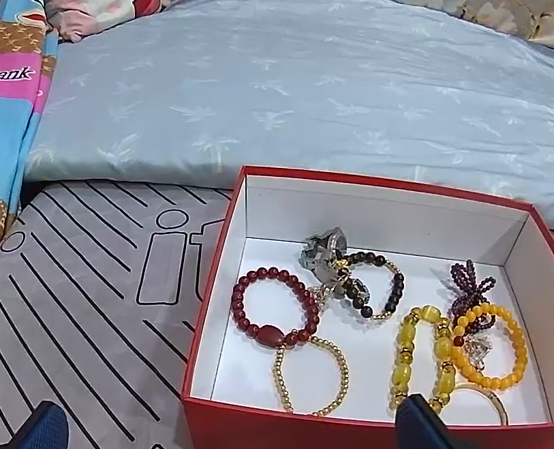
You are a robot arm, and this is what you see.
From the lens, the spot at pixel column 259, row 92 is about 47 centimeters away.
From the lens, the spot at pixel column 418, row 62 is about 66 centimeters away.
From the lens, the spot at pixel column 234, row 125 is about 40 centimeters away.
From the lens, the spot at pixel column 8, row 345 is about 23 centimeters away.
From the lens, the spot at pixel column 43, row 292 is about 27 centimeters away.
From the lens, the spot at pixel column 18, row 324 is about 24 centimeters away.
